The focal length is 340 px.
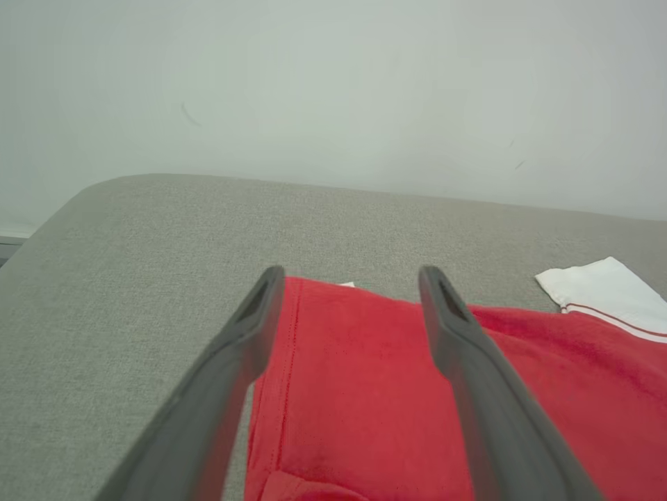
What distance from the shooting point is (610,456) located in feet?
0.705

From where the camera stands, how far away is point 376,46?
1.534 feet

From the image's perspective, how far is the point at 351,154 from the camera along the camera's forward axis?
22.72 inches

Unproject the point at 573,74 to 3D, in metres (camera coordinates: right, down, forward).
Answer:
(0.368, -0.270, 0.485)

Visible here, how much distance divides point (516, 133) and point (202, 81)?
511mm

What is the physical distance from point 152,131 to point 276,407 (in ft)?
1.702

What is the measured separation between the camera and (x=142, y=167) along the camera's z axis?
59.7 centimetres

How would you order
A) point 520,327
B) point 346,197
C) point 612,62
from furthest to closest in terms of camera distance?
point 612,62 → point 346,197 → point 520,327

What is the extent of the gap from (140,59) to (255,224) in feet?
1.126

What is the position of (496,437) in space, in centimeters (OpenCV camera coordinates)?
(2.9, 3.4, 6.0)

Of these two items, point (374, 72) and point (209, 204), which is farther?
point (374, 72)

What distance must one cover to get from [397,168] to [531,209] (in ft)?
0.754

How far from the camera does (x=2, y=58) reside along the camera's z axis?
480 mm

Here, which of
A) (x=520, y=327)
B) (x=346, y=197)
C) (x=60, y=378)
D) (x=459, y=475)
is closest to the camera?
(x=459, y=475)

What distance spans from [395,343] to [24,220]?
79.9 centimetres

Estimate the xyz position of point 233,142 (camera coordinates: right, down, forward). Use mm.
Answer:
(-168, -181, 565)

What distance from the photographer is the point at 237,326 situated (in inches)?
3.20

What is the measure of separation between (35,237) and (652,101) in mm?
879

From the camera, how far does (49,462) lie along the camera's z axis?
0.193m

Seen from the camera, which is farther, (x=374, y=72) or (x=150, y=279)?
(x=374, y=72)

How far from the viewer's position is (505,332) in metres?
0.264

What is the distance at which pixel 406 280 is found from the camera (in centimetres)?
31.2
